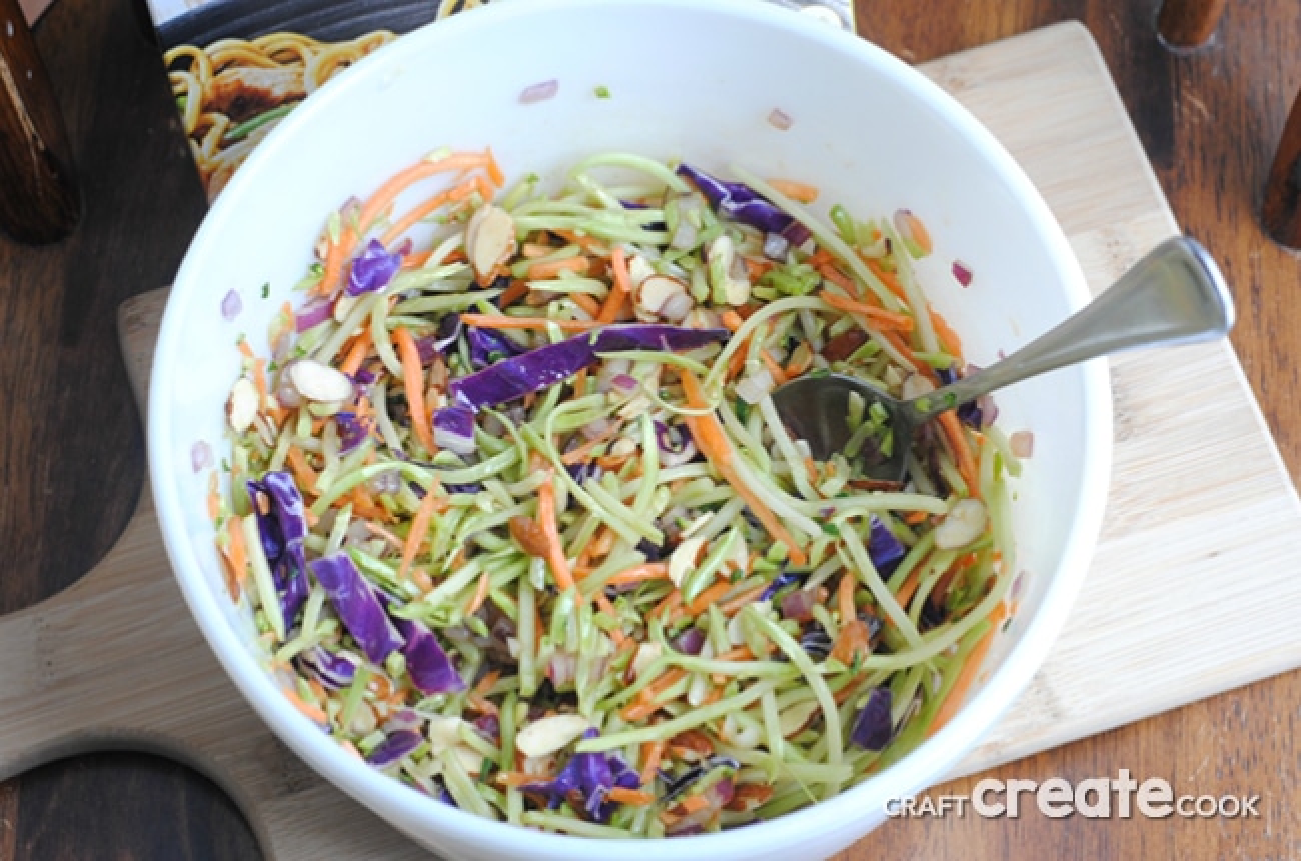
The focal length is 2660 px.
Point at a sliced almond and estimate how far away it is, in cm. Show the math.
Position in the image: (489, 241)
Endpoints: (483, 285), (493, 207)
Apparent size = √((493 - 483)² + (285 - 207)²) = 79 px
Real size ≈ 1.9 cm
Distance = focal length × real size / apparent size = 2660 × 1.9 / 79 = 64.0 cm
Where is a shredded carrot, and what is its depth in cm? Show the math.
Position in the image: (725, 465)
Endpoints: (679, 369), (797, 563)
Apparent size = √((797 - 679)² + (563 - 369)²) = 227 px
Real size ≈ 5.4 cm
Distance = focal length × real size / apparent size = 2660 × 5.4 / 227 = 63.3 cm
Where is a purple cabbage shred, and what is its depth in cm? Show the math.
Position in the image: (569, 361)
Endpoints: (449, 395), (725, 329)
Apparent size = √((725 - 449)² + (395 - 329)²) = 284 px
Real size ≈ 6.8 cm
Distance = focal length × real size / apparent size = 2660 × 6.8 / 284 = 63.7 cm
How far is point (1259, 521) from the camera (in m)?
0.662
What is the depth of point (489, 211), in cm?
65.3
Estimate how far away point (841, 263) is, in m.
0.659
